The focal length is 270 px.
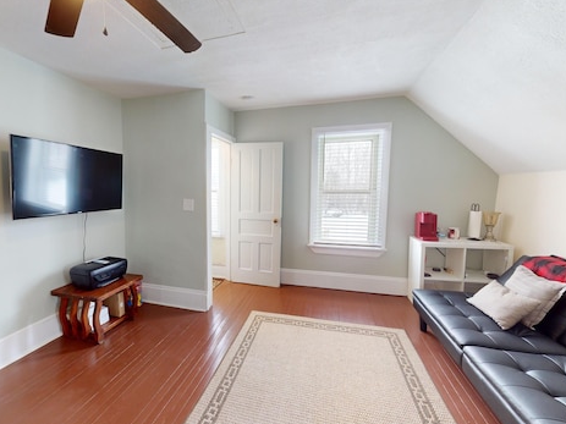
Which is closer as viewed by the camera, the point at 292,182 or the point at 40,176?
the point at 40,176

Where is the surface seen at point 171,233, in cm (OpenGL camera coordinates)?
(-130, -25, -299)

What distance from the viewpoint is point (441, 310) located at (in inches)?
93.7

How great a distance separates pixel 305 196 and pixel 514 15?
2491 millimetres

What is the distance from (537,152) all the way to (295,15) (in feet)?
8.02

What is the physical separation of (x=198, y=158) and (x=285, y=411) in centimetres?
235

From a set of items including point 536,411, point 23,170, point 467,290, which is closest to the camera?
point 536,411

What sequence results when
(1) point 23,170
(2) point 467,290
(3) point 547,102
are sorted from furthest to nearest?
(2) point 467,290
(3) point 547,102
(1) point 23,170

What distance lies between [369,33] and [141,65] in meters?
1.80

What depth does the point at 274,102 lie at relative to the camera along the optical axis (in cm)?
349

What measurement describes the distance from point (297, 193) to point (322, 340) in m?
1.93

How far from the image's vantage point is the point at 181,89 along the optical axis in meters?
2.80

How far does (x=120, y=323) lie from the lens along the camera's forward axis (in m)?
2.55

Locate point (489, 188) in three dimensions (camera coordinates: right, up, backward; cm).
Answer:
(235, 27, -355)

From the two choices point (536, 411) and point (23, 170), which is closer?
point (536, 411)

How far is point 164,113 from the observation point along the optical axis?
289 cm

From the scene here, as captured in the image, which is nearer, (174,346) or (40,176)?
(40,176)

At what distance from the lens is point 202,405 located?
1657 mm

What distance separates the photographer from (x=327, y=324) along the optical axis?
2.82 m

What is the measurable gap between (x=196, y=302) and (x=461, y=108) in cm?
334

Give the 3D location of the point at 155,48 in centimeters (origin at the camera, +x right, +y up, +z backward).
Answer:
(-97, 123, -194)

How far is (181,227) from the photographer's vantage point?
296cm

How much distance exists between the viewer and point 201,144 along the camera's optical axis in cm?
285
